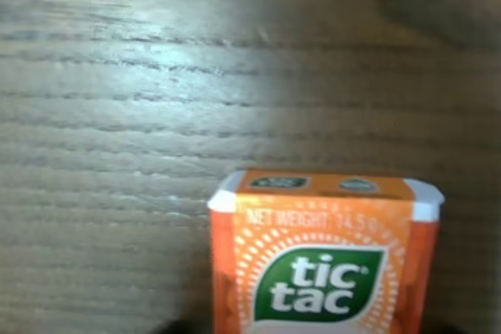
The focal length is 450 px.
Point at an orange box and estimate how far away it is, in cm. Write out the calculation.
Location: (327, 236)
Edges: (214, 302), (423, 302)
Apparent size = 423 - 214 = 209 px
Real size ≈ 3.5 cm
Distance = focal length · real size / apparent size = 450 · 3.5 / 209 = 7.5 cm
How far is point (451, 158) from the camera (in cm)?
8.5
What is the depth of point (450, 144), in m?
0.08
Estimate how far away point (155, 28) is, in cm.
7.7
